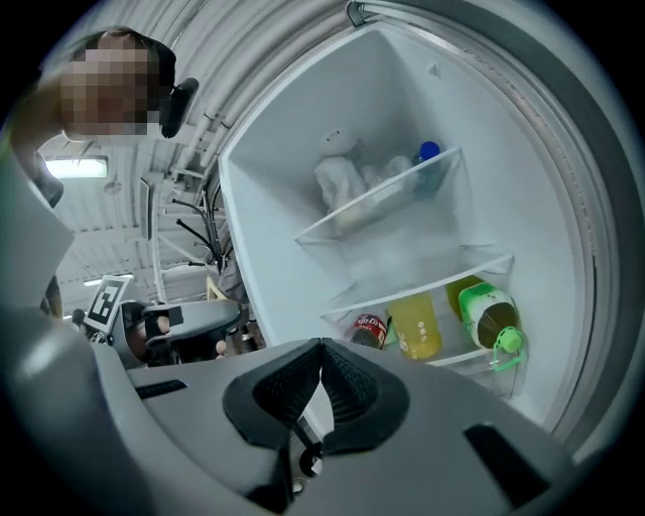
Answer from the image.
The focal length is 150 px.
depth at the open fridge at x=272, y=171: 38.6 cm
distance between the surface at x=437, y=293 and the open fridge at x=272, y=171: 64.2 cm
camera range to the surface at x=404, y=143: 39.7 cm
depth to the surface at x=215, y=233: 62.0 cm
lens-to-surface at x=407, y=222 distance: 48.4 cm
